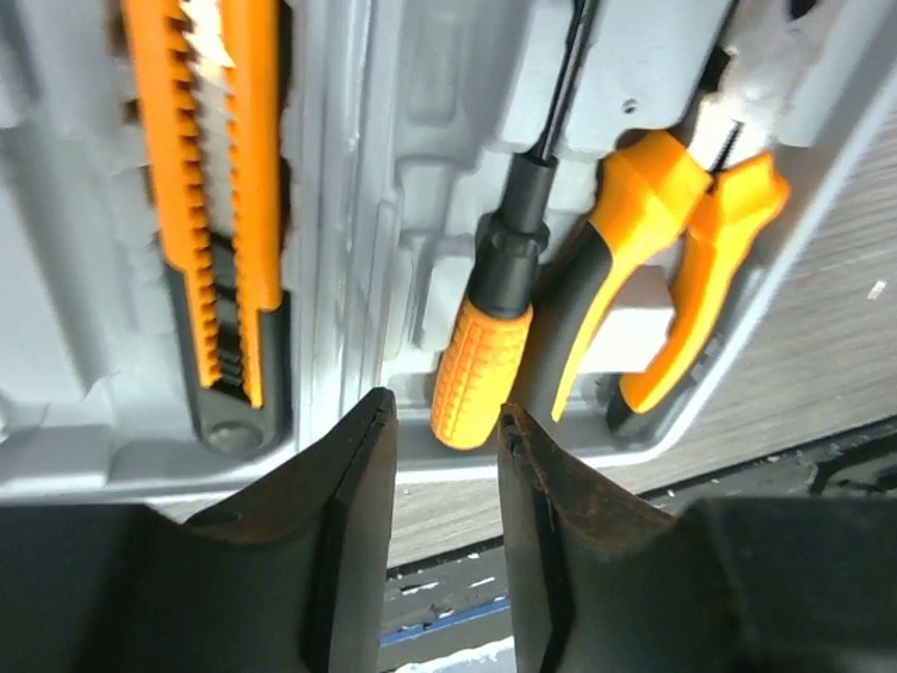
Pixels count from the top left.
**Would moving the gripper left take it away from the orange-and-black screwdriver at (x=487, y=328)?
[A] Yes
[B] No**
A

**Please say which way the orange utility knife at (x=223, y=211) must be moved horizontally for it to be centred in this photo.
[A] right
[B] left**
A

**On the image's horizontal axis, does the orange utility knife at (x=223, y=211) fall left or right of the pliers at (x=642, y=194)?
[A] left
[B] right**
A

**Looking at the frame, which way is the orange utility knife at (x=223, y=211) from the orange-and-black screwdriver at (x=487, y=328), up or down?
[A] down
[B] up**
B

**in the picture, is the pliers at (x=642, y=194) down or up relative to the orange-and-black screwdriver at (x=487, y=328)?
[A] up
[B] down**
A

